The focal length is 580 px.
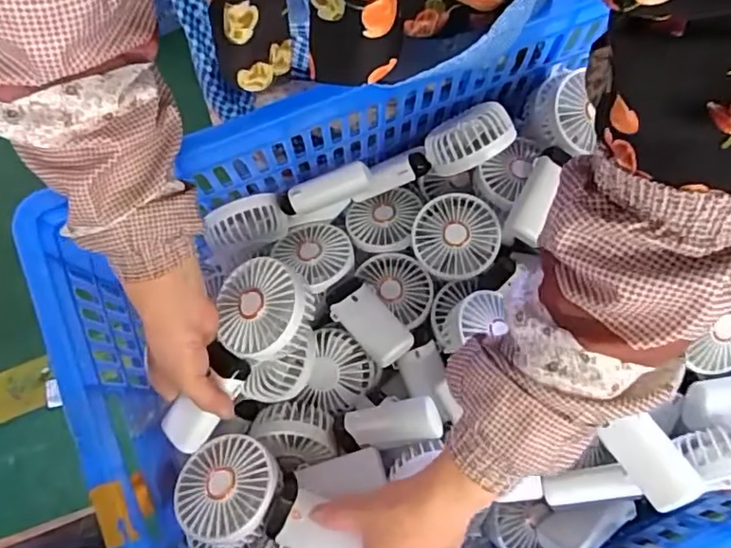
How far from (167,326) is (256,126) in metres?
0.183

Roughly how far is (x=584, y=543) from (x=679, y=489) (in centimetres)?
9.9

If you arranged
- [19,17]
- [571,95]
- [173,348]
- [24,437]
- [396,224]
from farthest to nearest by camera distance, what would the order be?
1. [24,437]
2. [396,224]
3. [571,95]
4. [173,348]
5. [19,17]

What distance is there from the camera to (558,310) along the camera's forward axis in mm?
330

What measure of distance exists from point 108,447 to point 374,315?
26.1cm

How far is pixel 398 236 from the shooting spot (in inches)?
24.70

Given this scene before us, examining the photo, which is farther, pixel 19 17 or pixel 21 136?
pixel 21 136

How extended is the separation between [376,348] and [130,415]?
0.230 metres

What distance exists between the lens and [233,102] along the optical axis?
0.626 m

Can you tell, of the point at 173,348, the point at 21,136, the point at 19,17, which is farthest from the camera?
the point at 173,348

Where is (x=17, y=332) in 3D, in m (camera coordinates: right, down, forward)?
(-0.757, 0.127, 1.267)

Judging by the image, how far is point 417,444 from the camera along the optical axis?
522 millimetres

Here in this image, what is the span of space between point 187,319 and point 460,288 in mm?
285

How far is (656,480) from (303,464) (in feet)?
0.960

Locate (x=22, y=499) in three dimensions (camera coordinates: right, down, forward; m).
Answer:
(-0.707, 0.465, 1.200)

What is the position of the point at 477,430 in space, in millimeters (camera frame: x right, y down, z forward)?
(69, 96, 355)

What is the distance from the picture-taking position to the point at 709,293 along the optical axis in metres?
0.279

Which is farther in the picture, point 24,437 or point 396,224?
point 24,437

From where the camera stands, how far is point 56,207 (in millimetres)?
486

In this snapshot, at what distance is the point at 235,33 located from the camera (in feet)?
0.876

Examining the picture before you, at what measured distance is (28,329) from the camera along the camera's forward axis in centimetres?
126.9

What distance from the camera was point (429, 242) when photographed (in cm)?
59.5

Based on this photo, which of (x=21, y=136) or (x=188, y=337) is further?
(x=188, y=337)
